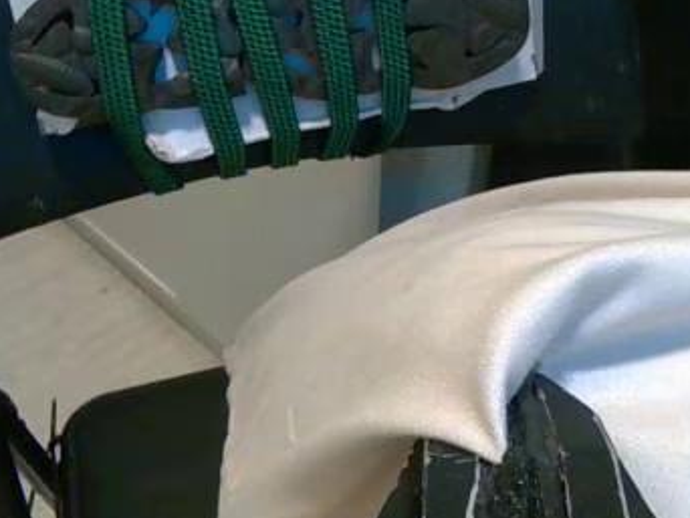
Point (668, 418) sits 10 centimetres from the camera.
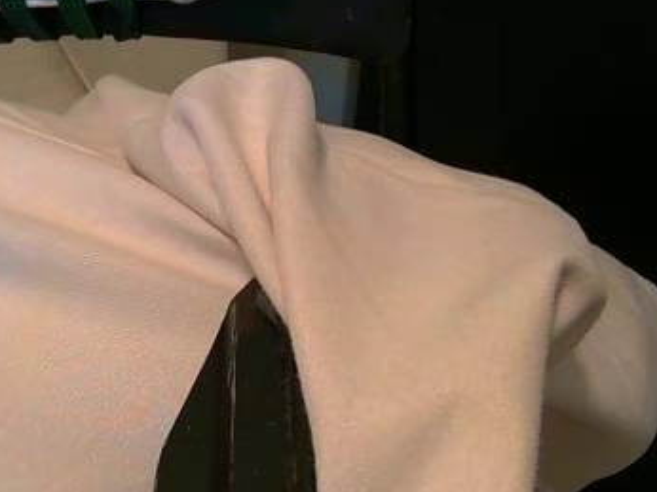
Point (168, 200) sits 12 centimetres from the camera.
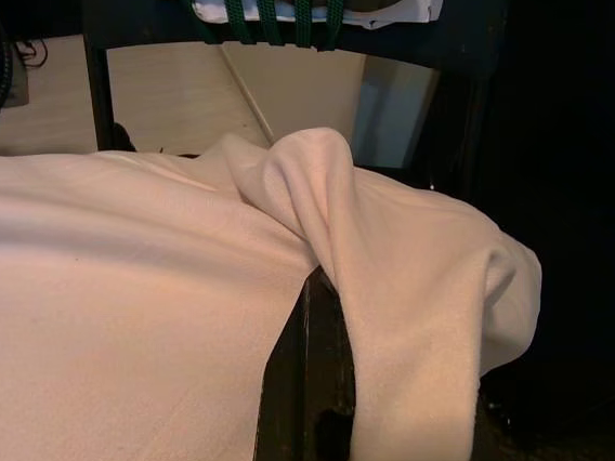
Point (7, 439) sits 9 centimetres from the camera.
